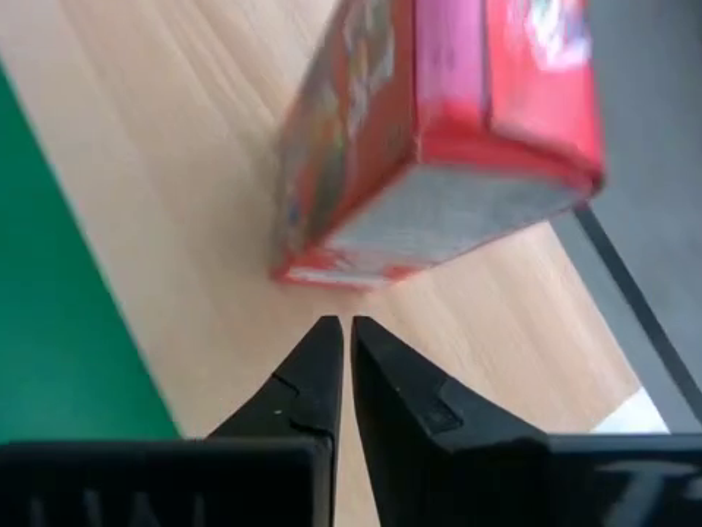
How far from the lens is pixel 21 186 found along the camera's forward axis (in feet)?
0.96

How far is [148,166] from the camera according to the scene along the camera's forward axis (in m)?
0.18

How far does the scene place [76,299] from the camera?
0.951 feet

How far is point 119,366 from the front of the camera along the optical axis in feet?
0.95

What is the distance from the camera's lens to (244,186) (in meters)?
0.19

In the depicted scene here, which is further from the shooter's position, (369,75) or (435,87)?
(369,75)

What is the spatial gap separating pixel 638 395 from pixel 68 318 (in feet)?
1.05

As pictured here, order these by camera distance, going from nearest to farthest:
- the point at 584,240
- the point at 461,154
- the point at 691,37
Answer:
1. the point at 461,154
2. the point at 584,240
3. the point at 691,37

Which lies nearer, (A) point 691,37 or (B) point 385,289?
(B) point 385,289

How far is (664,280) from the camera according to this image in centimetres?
158.3

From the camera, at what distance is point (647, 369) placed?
4.891 feet

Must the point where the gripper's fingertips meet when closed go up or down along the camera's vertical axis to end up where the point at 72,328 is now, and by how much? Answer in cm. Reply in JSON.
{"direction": "down", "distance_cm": 2.3}

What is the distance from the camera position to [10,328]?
0.27m

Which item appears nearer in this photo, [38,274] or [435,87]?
[435,87]

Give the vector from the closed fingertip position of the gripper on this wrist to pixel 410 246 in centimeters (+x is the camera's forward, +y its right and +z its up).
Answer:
(2.0, 1.4, 2.3)

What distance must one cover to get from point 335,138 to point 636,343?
5.372ft

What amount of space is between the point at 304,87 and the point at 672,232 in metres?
1.82

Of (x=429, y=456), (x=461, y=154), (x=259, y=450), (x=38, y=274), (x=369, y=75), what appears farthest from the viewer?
(x=38, y=274)

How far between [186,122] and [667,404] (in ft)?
5.63

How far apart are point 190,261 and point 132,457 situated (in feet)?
0.50

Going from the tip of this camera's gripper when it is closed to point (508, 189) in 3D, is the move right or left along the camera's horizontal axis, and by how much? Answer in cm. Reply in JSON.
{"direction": "right", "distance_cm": 2.9}

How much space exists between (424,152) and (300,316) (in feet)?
0.39

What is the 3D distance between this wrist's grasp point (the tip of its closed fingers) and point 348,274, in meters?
0.06

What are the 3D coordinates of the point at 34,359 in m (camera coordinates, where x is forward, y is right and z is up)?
(0.274, -0.193, -0.059)

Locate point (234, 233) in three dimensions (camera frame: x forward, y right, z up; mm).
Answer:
(188, -47, 12)

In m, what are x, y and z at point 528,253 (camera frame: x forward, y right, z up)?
(0.236, 0.084, 0.005)

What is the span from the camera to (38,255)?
0.29 metres
